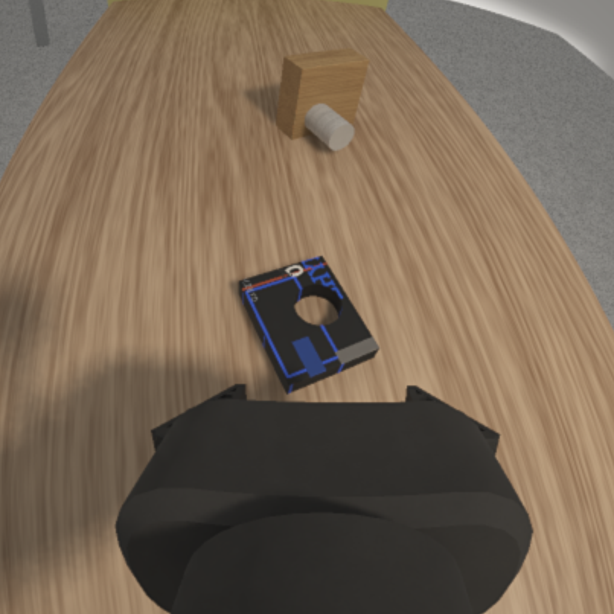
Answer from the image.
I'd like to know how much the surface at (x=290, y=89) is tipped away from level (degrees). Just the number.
90
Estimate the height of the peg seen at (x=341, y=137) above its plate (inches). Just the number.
1.7
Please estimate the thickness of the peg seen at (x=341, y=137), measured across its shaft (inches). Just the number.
1.2
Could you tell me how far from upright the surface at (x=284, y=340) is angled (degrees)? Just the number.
90
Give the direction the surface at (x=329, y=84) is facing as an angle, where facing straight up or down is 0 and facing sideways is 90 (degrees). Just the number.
90
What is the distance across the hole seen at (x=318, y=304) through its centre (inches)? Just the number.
1.3
